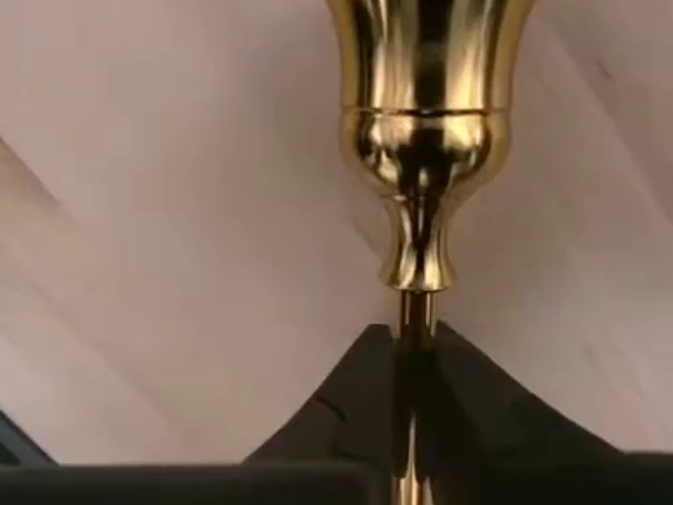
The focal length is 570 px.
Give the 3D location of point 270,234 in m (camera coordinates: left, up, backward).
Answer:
(0.013, 0.004, -0.110)

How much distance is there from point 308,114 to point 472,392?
0.180ft

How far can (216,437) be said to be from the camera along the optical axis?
0.133 metres

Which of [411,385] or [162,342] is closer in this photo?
[411,385]

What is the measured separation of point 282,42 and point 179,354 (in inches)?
2.73

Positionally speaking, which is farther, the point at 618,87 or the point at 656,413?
the point at 656,413

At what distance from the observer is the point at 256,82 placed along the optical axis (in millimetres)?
98

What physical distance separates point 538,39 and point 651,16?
17 mm

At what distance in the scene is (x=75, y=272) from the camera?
0.394ft

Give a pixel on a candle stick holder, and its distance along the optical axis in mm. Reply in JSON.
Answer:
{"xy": [432, 65], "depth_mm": 78}

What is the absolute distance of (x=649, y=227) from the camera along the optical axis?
98mm

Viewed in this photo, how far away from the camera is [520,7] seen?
0.079m

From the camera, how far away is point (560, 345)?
11.0cm

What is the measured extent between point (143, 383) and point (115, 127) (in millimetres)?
58

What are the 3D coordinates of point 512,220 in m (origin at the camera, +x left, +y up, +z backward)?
(-0.032, 0.006, -0.102)

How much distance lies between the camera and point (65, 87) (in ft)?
0.341

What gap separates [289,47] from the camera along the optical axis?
0.095 metres
